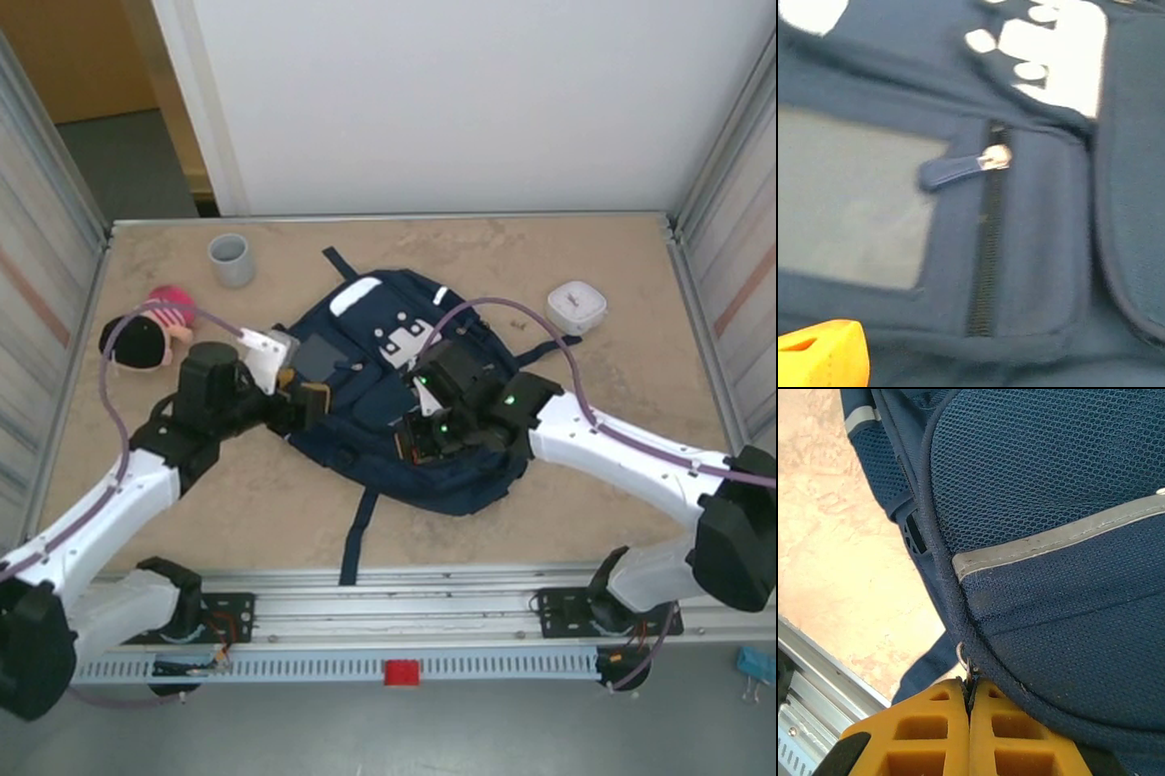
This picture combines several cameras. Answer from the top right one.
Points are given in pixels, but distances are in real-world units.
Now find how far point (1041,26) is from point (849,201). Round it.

~15 centimetres

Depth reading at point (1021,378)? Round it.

~17 centimetres

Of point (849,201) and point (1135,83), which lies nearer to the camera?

Point (849,201)

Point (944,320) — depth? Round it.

~17 centimetres

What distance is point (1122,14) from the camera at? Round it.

~30 centimetres

